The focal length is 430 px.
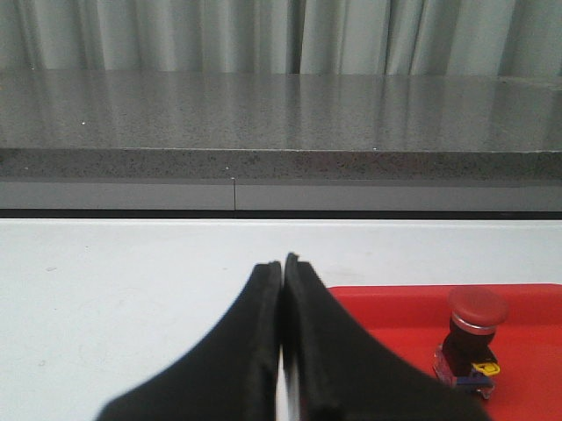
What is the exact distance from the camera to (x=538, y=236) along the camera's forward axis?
0.536m

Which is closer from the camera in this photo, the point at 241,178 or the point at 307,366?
the point at 307,366

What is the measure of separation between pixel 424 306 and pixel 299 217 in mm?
237

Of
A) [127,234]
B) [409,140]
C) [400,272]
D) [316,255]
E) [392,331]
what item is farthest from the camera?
[409,140]

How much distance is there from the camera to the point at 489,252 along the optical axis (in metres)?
0.504

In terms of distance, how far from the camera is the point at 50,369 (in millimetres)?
335

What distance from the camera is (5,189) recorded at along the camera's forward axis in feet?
1.810

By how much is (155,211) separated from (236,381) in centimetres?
53.8

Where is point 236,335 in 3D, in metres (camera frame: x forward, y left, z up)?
(0.079, 0.008, -0.026)

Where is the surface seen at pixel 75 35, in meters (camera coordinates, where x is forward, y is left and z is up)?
(1.032, 0.491, 0.370)

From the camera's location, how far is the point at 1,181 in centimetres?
54.5

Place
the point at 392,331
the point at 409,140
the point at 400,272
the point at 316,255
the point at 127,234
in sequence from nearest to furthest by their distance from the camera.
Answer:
the point at 392,331, the point at 400,272, the point at 316,255, the point at 127,234, the point at 409,140

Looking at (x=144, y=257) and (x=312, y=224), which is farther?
(x=312, y=224)

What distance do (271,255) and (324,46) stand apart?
0.664 meters

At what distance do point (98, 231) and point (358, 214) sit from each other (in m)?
0.334

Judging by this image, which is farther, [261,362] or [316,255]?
[316,255]

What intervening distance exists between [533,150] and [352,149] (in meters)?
0.223

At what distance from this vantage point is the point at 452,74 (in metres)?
1.055

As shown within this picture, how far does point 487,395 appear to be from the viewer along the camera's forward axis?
30.4 cm

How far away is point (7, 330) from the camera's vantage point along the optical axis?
0.375 meters

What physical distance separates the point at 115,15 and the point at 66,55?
0.160 m

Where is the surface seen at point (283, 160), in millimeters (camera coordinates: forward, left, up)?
(535, -2, 38)

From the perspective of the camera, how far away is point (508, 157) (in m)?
0.535
